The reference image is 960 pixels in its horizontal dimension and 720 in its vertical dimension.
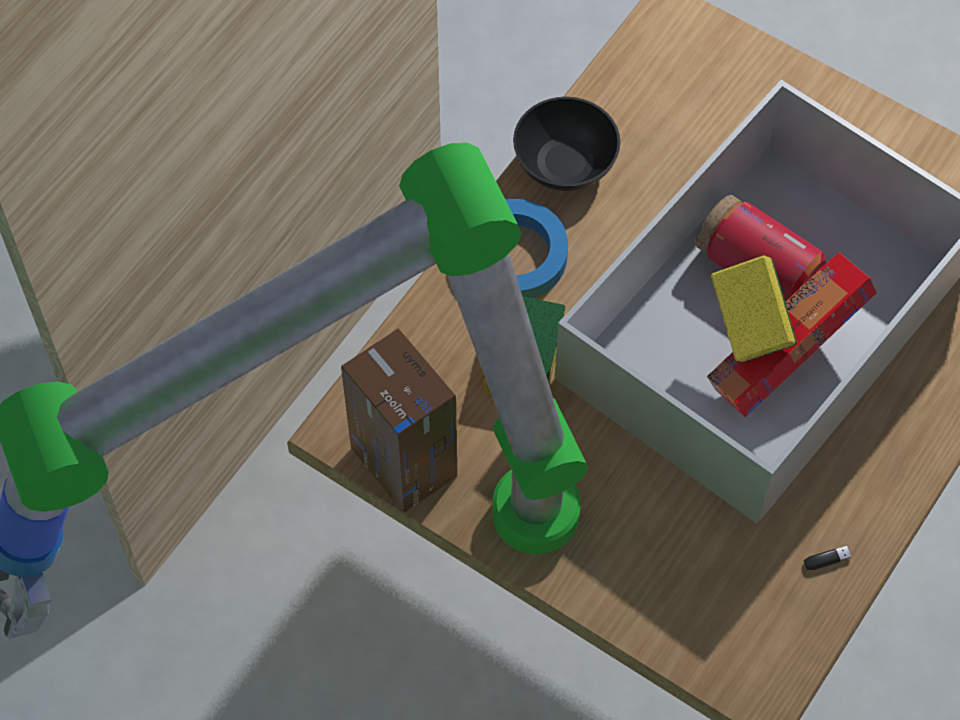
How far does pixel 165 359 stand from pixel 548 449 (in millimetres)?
485

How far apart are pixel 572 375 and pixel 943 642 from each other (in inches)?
40.82

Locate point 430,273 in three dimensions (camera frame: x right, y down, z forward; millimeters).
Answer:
(-53, -93, 2225)

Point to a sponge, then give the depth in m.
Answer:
(753, 309), 2.084 m

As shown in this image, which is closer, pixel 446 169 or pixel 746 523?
pixel 446 169

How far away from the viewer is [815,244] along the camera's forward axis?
2.24 meters

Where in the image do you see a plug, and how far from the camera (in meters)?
(827, 558), 2.063 meters

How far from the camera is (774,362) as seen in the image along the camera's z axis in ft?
6.88

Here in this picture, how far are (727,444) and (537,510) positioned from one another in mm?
195

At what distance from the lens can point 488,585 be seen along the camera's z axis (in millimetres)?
2957

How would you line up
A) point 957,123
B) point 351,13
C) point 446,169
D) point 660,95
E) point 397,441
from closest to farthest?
1. point 446,169
2. point 397,441
3. point 660,95
4. point 351,13
5. point 957,123

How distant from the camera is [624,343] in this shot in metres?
2.18

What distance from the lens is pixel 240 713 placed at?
2.87 meters

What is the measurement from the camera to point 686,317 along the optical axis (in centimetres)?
219.7

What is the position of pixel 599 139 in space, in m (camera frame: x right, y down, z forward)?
(0.131, -0.243, 2.287)

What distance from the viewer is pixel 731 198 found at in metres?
2.19

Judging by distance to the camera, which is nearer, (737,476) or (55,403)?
(55,403)

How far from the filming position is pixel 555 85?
3362 millimetres

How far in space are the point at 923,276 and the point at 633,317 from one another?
12.43 inches
